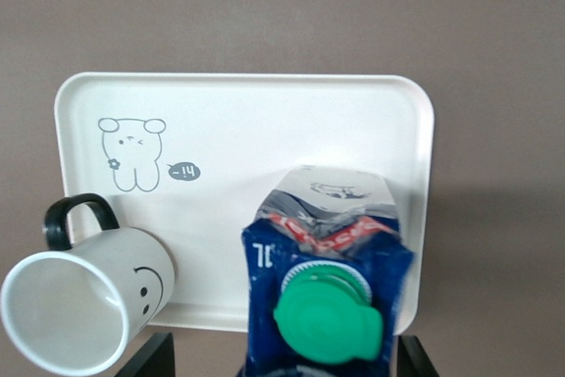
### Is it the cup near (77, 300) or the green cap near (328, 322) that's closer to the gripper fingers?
The green cap.

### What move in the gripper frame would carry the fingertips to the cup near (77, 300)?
0.185 m to the left; 0.036 m down; 0.149 m forward.

